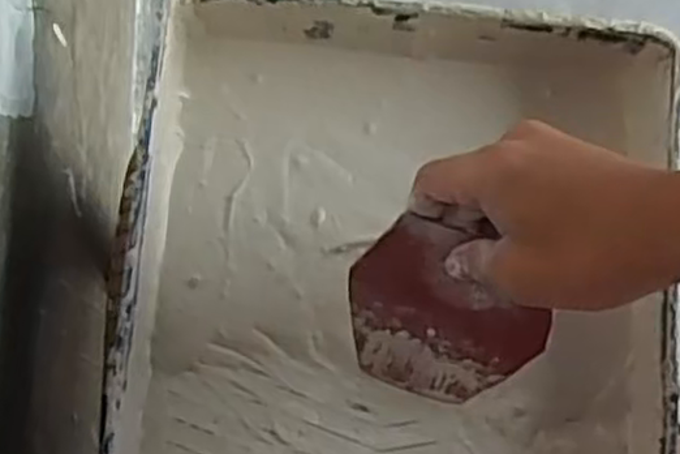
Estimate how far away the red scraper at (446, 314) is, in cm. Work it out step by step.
Edge pixels: (365, 252), (498, 383)
Actual size ≈ 9.4 cm
Size in the image = √((498 − 365)² + (383 − 252)²) = 187 px
Focal length ≈ 900 px
Depth = focal length × actual size / size in the image = 900 × 9.4 / 187 = 45.2 cm
